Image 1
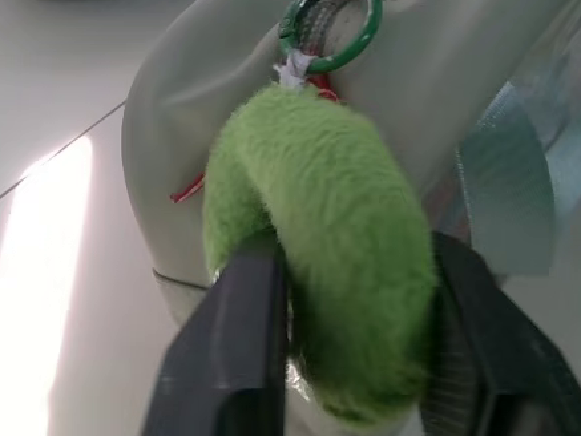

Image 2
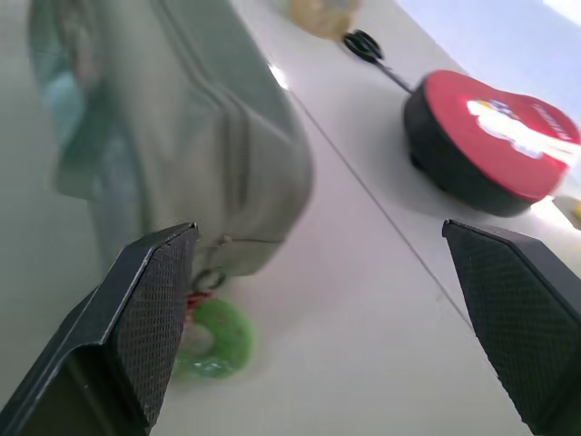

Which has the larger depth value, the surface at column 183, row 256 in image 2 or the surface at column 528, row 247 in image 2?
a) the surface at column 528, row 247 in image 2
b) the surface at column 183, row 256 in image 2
b
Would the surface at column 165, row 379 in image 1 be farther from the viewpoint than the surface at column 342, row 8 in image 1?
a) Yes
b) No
b
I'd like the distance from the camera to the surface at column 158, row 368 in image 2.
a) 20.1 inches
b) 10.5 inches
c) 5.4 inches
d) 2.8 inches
d
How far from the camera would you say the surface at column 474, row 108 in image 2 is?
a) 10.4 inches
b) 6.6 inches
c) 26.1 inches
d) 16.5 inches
d
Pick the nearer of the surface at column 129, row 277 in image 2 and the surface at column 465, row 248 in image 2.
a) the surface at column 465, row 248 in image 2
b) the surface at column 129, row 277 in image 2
b
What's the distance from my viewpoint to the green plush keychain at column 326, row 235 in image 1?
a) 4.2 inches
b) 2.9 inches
b
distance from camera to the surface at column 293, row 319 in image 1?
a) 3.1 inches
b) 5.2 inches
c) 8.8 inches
a
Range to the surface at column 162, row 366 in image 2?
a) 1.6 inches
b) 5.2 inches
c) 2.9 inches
c
